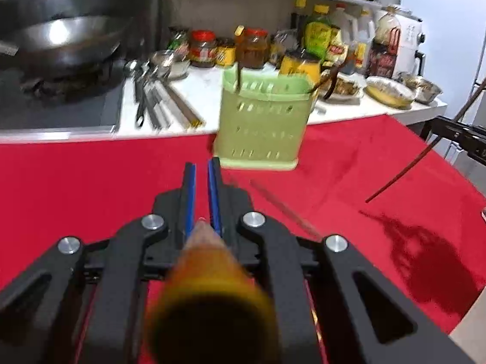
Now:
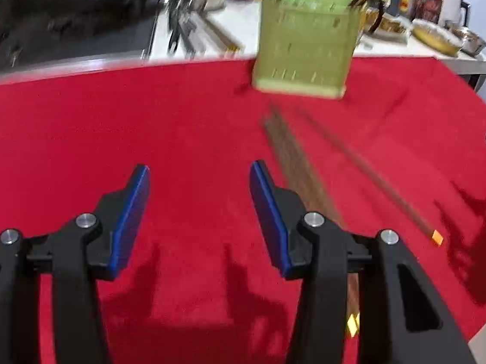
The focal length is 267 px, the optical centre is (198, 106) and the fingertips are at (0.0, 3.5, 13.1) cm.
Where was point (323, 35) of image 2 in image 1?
[277, 119]
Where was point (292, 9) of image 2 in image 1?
[248, 99]
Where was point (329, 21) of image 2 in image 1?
[284, 107]
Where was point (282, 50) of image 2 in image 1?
[240, 133]
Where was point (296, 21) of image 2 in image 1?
[253, 108]
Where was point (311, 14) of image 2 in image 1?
[267, 101]
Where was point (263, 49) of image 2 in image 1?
[223, 131]
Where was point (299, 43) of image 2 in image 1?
[256, 126]
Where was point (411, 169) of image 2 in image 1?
[357, 227]
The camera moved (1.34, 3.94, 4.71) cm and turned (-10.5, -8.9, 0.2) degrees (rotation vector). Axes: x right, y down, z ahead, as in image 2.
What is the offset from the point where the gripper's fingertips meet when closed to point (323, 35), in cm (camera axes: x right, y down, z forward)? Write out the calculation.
Same point in image 1: (277, 119)
Lens distortion: too large to triangulate
Depth by eye ≈ 29.9 cm
Right of the camera ≈ 15.6 cm
Down from the camera ≈ -8.9 cm
From the fingertips = (right, down, depth) - fingertips = (15.6, -8.9, 29.9) - (0.0, 3.5, 13.1) = (15.6, -12.4, 16.8) cm
If I closed now, would that point be between the fingertips? no
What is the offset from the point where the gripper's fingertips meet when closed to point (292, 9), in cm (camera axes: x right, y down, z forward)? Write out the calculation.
Same point in image 1: (248, 99)
Lens distortion: too large to triangulate
Depth by eye ≈ 28.9 cm
Right of the camera ≈ 11.1 cm
Down from the camera ≈ -11.6 cm
From the fingertips = (right, down, depth) - fingertips = (11.1, -11.6, 28.9) - (0.0, 3.5, 13.1) = (11.1, -15.1, 15.8) cm
If I closed now, would that point be between the fingertips? no
